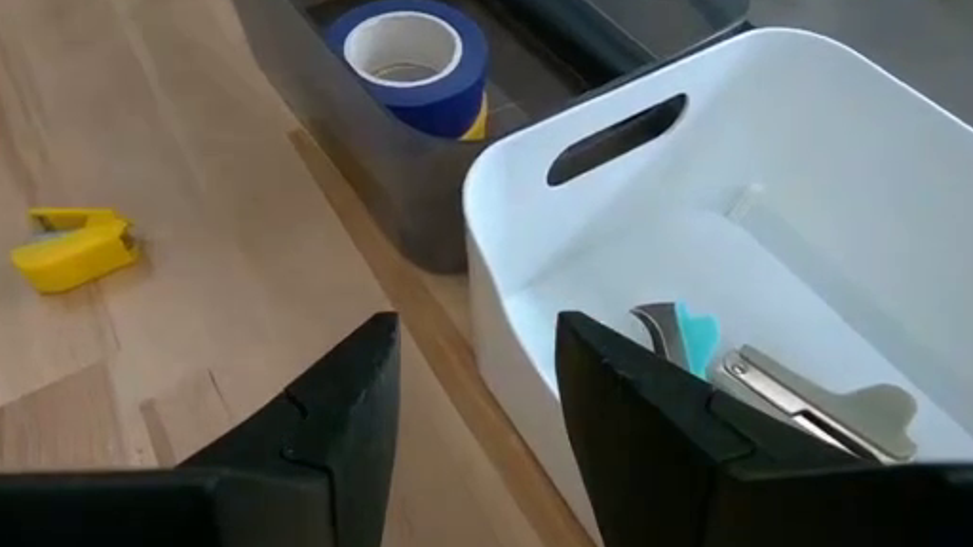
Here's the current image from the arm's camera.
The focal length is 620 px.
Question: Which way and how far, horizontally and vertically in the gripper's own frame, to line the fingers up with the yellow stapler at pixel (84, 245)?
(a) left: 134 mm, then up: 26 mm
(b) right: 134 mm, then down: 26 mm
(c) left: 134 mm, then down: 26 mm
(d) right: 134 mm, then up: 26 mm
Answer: c

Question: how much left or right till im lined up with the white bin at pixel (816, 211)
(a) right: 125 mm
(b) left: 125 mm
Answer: a

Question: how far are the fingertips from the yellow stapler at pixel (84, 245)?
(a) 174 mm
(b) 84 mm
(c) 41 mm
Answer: a

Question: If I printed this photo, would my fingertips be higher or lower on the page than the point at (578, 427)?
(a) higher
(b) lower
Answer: a

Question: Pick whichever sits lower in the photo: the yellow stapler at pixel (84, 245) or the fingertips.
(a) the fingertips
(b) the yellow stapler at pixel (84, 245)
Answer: a

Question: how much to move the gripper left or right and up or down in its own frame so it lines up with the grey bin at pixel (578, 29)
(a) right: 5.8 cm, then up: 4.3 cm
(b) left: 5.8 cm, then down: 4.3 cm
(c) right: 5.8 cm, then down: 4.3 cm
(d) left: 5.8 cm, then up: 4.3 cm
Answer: a

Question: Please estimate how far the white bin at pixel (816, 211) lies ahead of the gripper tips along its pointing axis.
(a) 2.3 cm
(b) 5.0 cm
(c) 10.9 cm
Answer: c

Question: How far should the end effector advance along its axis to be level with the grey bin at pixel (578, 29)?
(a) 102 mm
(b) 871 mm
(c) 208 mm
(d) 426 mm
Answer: c

